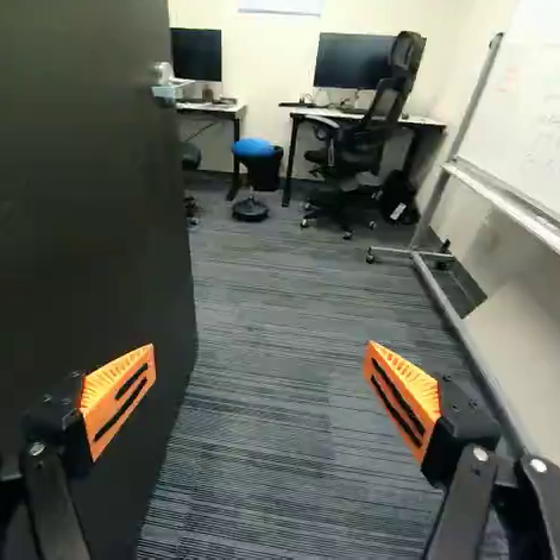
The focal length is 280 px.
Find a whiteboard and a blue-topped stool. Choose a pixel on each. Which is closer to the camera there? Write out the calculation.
Whiteboard: at (545, 132), depth ~ 96.8 cm
Blue-topped stool: at (257, 155), depth ~ 210.5 cm
Comparison: 96.8 < 210.5
Closer: whiteboard
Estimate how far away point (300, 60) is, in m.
2.451
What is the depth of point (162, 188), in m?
0.661
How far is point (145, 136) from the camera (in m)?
0.543
